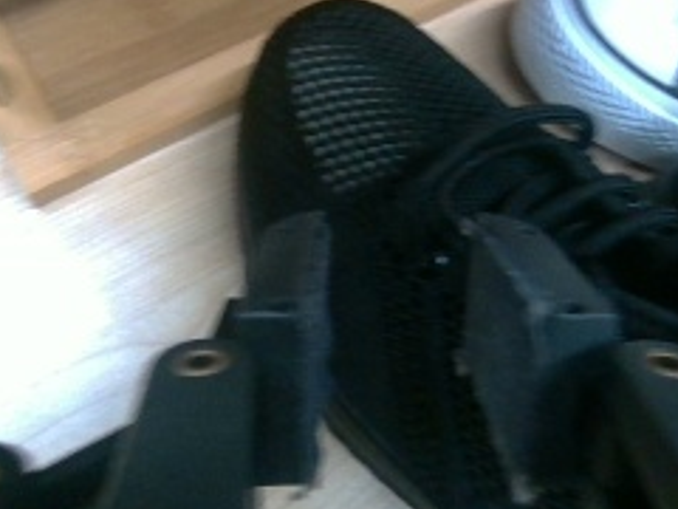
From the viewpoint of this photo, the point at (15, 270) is 20 centimetres away.
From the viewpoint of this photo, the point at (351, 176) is 17 centimetres away.
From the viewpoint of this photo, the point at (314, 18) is 20 centimetres away.
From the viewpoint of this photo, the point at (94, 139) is 21 centimetres away.
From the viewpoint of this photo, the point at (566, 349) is 8 centimetres away.
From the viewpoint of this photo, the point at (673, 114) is 21 centimetres away.
